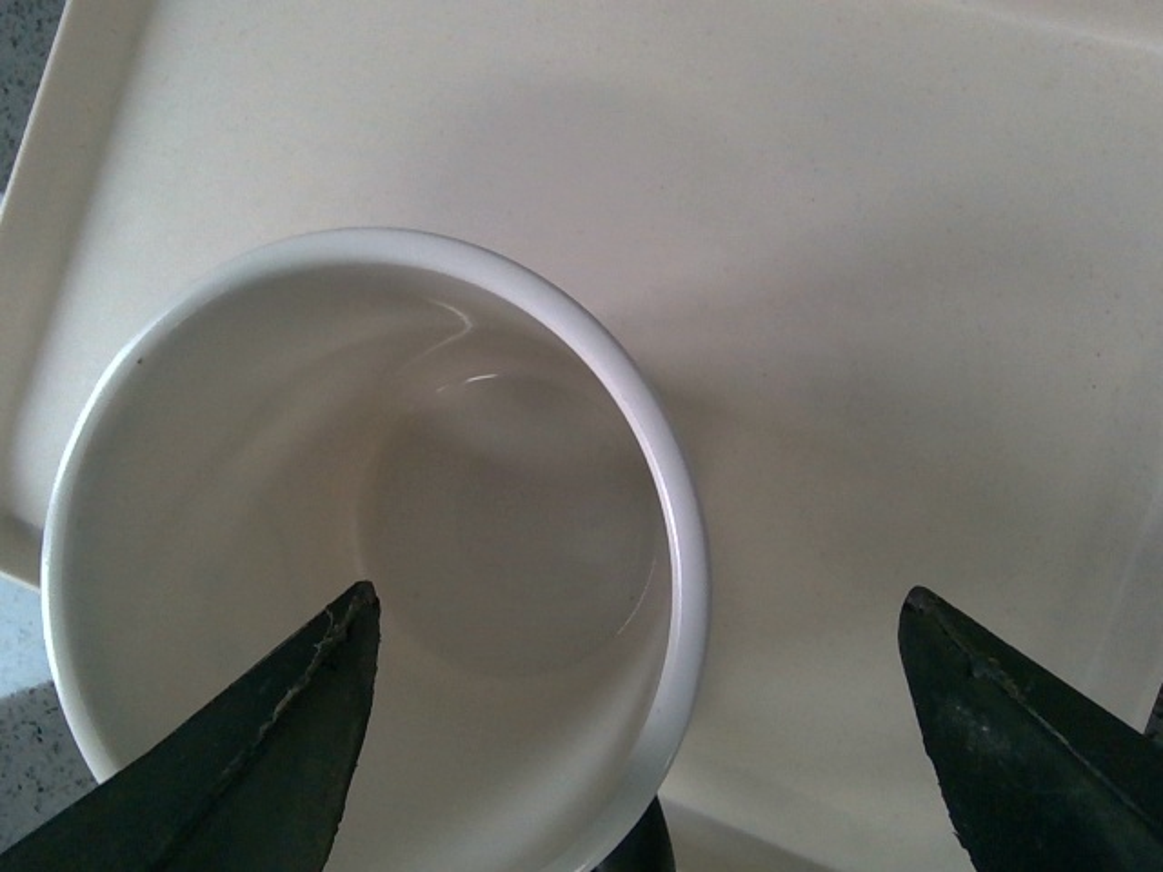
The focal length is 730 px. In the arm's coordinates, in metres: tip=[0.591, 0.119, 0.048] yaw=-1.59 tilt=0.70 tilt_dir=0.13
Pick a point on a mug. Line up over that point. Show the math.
Mug: pixel (386, 407)
Where the gripper would land: (651, 591)
Gap right in the picture ≈ -0.064 m
Gap up in the picture ≈ 0.043 m
Picture right, in the arm's axes = (cos(yaw), sin(yaw)) = (cos(-1.59), sin(-1.59)) = (-0.019, -1.000)
Picture up, in the arm's axes = (-sin(yaw), cos(yaw)) = (1.000, -0.019)
Move = gap right × picture right + gap up × picture up = -0.064 × (-0.019, -1.000) + 0.043 × (1.000, -0.019) = (0.044, 0.063) m
New position = tip + move = (0.591, 0.119) + (0.044, 0.063) = (0.635, 0.182) m
Distance to move = √(0.044² + 0.063²) = 0.077 m
Lined up before moving (within 0.02 m)? 0.077 ≥ 0.02, so no
